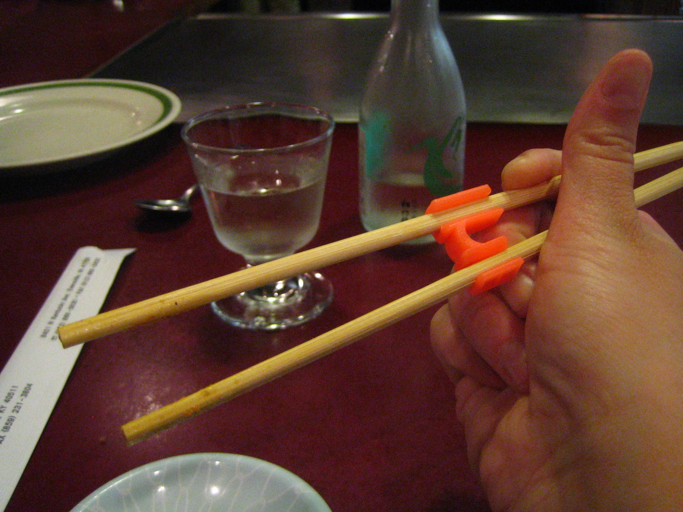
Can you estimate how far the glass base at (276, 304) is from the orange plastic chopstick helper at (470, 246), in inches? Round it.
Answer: ~5 inches.
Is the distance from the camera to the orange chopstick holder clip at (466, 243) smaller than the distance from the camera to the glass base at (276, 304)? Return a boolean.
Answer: True
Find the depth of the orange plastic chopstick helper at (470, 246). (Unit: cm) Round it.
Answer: ~27 centimetres.
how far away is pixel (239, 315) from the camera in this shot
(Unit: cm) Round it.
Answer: ~35 centimetres.
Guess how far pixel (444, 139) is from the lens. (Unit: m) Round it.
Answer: ~0.38 metres.
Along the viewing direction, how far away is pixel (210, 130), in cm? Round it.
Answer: ~38 centimetres.
